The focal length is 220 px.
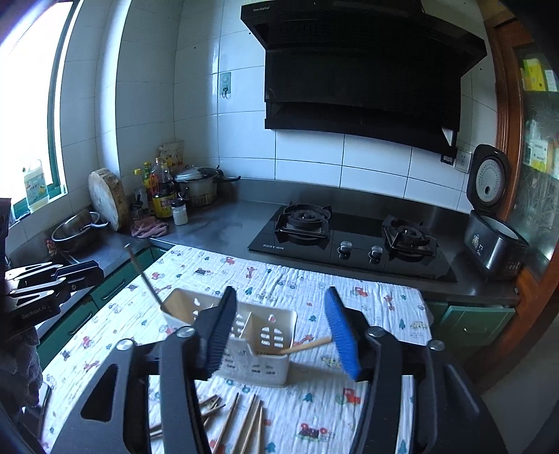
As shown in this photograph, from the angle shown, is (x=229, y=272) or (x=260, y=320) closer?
(x=260, y=320)

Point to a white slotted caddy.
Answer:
[259, 349]

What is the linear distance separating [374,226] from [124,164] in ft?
4.03

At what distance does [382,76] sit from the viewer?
2.019 ft

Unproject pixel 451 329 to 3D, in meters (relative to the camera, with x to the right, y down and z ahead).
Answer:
(0.600, 0.320, 0.517)

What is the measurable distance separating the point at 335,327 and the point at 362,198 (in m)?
0.97

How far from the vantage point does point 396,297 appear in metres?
0.49

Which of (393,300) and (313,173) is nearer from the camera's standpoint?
(393,300)

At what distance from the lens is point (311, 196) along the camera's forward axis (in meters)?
1.03

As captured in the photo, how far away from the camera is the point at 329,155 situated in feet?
3.09

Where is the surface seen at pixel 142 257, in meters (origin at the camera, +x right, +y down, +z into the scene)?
(-0.563, 0.080, 0.761)

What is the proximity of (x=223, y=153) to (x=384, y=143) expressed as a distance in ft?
2.72

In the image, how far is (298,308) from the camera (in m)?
0.47

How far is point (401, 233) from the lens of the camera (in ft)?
2.33

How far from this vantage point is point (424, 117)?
2.113ft

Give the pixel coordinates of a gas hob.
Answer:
[349,238]

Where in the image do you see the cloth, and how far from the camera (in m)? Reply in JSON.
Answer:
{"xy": [367, 304], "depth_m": 0.474}

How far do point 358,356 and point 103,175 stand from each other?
1.02 meters

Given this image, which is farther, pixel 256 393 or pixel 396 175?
pixel 396 175

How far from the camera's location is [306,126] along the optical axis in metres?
0.85

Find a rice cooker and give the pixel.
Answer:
(496, 244)
